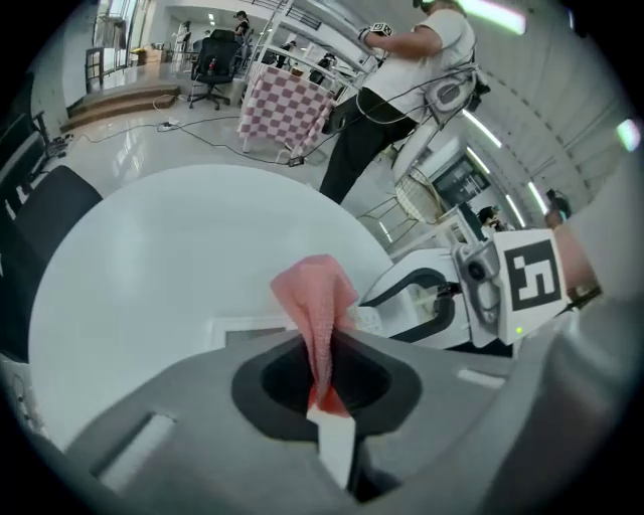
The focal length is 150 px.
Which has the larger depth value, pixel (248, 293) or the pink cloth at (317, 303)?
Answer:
Pixel (248, 293).
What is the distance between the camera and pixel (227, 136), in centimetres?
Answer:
About 123.6 cm.
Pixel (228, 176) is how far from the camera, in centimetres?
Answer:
About 18.7 cm.
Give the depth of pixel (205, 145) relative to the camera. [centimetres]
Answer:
About 104.5 cm.
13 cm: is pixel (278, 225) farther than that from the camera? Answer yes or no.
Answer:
Yes.
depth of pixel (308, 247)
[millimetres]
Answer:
About 202 mm.
